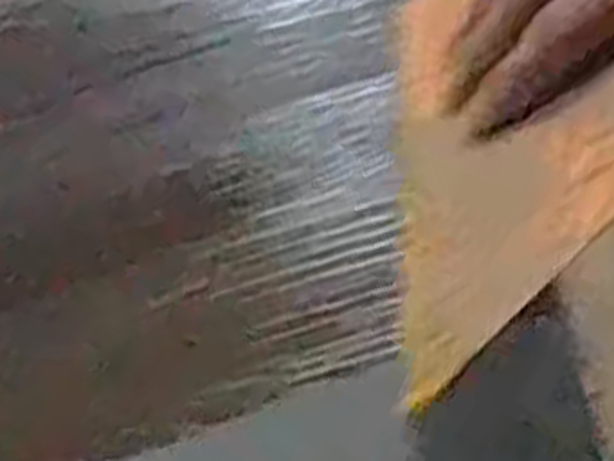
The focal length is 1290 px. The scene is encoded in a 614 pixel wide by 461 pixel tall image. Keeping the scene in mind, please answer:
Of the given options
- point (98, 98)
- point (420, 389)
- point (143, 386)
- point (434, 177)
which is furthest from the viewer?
point (98, 98)

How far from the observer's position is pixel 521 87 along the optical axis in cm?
41.9

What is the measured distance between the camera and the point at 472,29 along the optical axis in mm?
446

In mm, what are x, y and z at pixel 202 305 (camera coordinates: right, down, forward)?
(-43, 31, 530)

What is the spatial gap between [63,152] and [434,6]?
182 millimetres

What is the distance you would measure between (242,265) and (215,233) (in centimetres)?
2.2

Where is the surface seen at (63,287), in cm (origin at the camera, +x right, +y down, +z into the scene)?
(-10.3, 2.4, 54.5)

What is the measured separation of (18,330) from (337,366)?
5.60 inches

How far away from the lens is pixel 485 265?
1.280 ft

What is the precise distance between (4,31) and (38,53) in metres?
0.019

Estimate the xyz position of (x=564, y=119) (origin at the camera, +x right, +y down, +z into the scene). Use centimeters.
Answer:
(7.9, -3.4, 40.1)

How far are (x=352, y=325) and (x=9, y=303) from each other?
6.01 inches

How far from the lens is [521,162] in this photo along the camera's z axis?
0.405m

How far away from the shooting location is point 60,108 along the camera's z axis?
57.4 centimetres

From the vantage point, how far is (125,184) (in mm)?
562

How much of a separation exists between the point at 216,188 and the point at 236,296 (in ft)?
0.177

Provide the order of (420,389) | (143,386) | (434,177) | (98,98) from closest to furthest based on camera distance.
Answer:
(420,389) → (434,177) → (143,386) → (98,98)

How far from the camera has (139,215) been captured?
55.5 cm

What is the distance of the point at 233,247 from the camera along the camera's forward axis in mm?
540

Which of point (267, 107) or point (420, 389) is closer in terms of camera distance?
point (420, 389)

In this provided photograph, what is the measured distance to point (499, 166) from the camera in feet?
1.351

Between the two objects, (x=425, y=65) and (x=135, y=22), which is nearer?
(x=425, y=65)

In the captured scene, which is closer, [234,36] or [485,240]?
[485,240]
